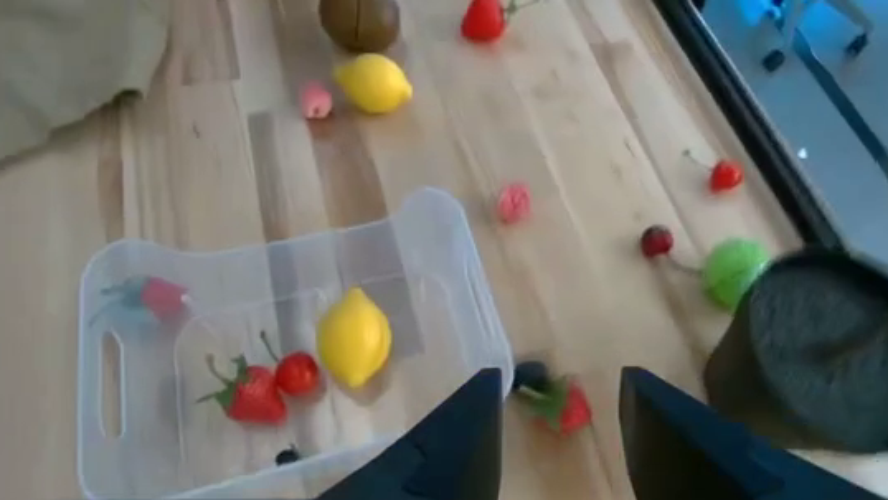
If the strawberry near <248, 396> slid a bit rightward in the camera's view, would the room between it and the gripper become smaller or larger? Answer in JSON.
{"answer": "smaller"}
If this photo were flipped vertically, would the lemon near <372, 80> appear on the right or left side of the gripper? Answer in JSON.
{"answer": "left"}
